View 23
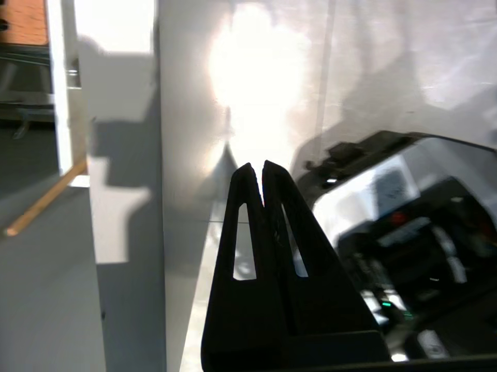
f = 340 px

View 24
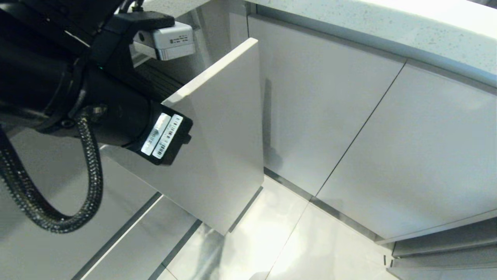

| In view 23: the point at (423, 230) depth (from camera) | 66.2 centimetres |
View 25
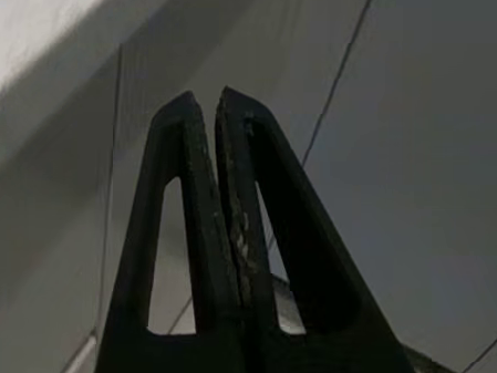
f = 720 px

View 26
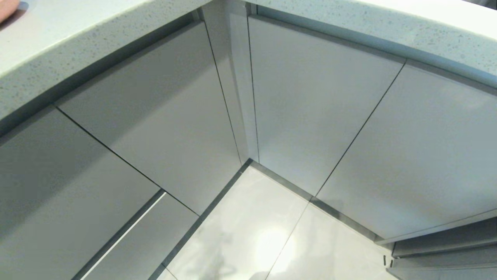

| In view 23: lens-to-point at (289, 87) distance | 87.1 centimetres |
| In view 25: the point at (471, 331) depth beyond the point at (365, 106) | 20.2 centimetres |
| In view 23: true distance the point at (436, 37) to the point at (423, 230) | 49.5 centimetres |
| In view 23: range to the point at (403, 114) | 88.2 centimetres |
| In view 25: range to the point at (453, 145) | 80.1 centimetres |
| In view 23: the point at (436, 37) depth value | 82.9 centimetres |
